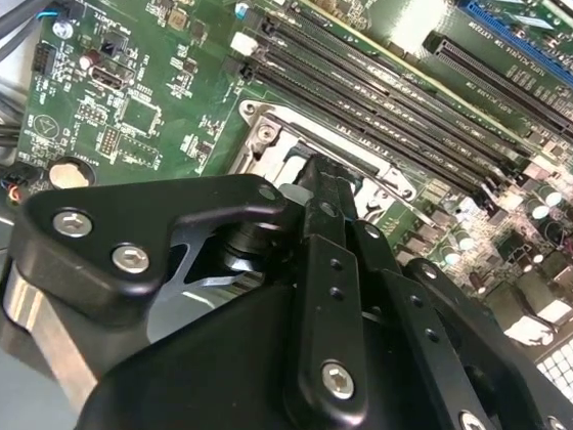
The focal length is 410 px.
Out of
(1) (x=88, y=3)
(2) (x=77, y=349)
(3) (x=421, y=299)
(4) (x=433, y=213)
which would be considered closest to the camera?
(2) (x=77, y=349)

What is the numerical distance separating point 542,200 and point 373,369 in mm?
181

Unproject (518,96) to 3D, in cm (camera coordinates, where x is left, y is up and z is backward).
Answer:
(-10.4, 5.3, -17.6)

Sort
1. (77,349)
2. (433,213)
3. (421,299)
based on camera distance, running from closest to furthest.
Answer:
(77,349), (421,299), (433,213)

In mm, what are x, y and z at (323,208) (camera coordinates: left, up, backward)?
(-12, 2, -125)

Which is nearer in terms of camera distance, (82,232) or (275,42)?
(82,232)

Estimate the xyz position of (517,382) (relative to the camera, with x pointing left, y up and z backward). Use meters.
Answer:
(-0.050, -0.036, -0.086)

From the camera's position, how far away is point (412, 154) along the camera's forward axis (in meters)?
0.201

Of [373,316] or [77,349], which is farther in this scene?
[373,316]

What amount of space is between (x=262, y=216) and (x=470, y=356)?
0.061 metres

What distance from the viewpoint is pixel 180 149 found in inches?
8.17

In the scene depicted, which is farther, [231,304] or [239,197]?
[239,197]

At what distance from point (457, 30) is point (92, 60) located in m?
0.159

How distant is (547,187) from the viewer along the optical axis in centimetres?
20.9

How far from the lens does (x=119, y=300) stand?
2.58 inches

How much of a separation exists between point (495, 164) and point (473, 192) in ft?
0.061

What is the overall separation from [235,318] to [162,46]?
0.490ft

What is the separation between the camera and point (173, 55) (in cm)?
18.3

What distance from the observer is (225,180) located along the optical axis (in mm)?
107

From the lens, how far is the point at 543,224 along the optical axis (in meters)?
0.222

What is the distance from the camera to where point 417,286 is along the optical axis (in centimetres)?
9.9

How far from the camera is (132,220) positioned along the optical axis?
7.8cm

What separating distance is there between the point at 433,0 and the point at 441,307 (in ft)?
0.430
